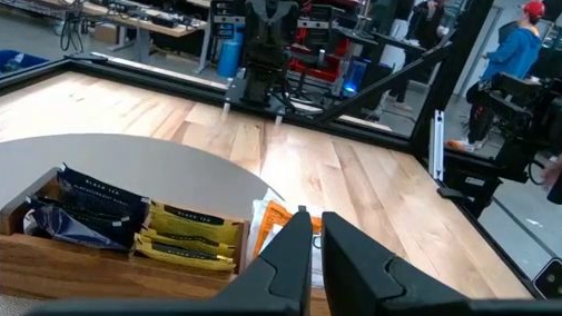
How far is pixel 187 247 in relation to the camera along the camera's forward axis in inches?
10.01

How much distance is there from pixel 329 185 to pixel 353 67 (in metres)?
4.04

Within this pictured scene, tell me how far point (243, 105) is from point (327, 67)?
3798mm

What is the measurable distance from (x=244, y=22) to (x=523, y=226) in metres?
2.98

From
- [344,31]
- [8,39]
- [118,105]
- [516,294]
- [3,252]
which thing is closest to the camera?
[3,252]

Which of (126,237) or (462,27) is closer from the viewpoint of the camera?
(126,237)

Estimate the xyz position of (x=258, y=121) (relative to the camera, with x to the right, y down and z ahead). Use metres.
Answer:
(-0.044, -0.071, 0.718)

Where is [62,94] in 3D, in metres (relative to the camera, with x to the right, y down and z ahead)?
(-0.355, -0.104, 0.588)

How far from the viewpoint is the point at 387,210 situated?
1.677 ft

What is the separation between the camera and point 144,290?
0.24 m

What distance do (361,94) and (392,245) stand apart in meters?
0.39

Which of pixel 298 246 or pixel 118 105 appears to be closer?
pixel 298 246

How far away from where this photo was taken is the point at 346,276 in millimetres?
76

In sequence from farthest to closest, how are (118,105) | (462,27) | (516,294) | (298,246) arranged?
(462,27), (118,105), (516,294), (298,246)

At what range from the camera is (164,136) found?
0.54m

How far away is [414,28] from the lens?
14.114 feet

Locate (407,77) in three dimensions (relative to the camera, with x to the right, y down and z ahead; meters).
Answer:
(0.253, -0.160, 0.718)

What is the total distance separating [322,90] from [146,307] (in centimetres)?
444.8

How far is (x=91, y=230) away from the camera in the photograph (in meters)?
0.23

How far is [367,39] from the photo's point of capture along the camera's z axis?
4101mm

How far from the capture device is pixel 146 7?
88.03 inches

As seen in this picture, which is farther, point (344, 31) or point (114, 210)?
point (344, 31)

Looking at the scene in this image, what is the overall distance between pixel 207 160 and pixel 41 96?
0.961ft
